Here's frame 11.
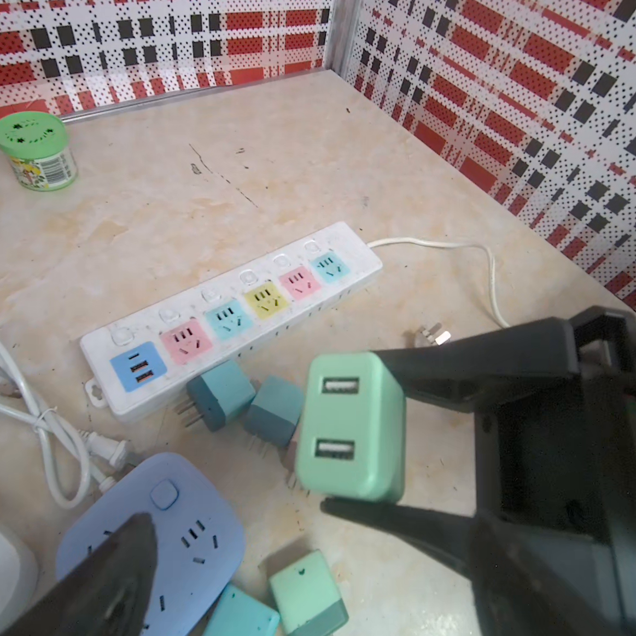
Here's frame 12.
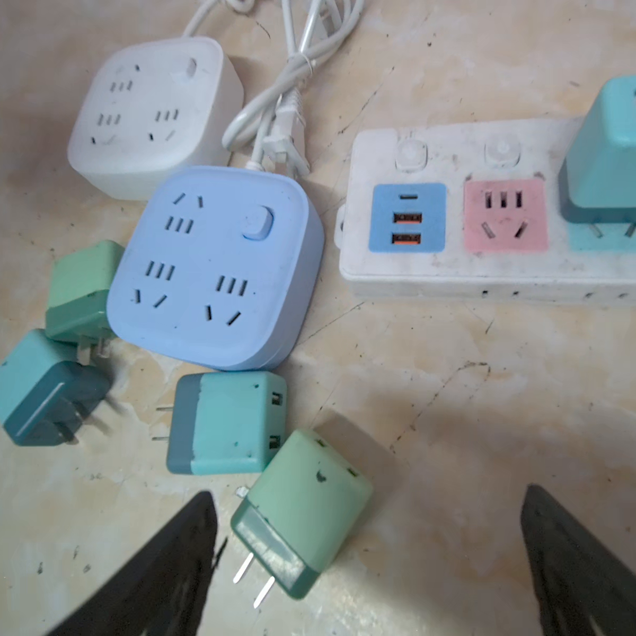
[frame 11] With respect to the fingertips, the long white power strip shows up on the left side of the frame.
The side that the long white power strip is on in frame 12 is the right.
